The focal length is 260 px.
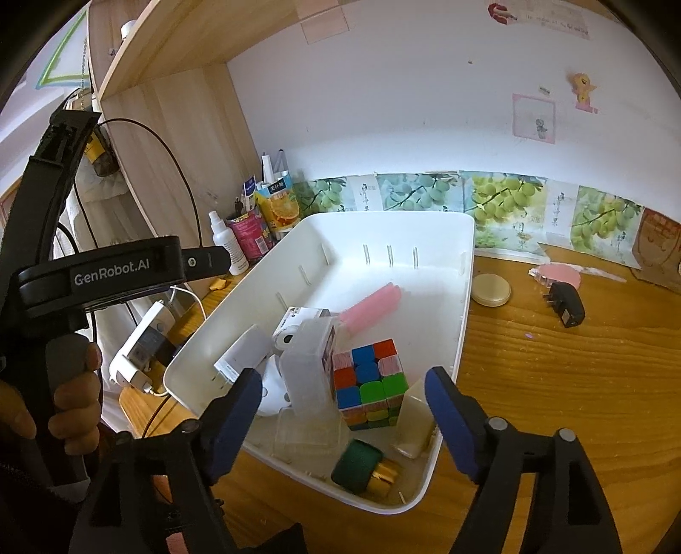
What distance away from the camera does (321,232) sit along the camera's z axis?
39.4 cm

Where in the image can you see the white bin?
(466,273)

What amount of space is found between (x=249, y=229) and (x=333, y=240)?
183 mm

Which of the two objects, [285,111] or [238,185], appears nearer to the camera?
[285,111]

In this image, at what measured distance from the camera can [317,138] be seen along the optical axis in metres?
0.431

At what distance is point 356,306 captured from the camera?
30.3 cm

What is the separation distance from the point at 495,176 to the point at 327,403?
406mm

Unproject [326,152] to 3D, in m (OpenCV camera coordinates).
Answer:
(-0.035, -0.285, 0.446)

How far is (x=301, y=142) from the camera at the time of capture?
0.450 meters

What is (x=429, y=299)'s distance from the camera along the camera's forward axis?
313mm

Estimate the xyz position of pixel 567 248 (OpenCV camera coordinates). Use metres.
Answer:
(0.372, -0.089, 0.314)

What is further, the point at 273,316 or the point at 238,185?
the point at 238,185

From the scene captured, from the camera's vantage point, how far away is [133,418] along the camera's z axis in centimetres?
27.3

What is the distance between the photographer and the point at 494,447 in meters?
0.061

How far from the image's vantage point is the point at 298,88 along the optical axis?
363 millimetres

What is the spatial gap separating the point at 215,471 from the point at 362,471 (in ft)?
0.422

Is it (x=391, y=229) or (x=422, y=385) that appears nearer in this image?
(x=422, y=385)

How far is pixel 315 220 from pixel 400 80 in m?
0.273
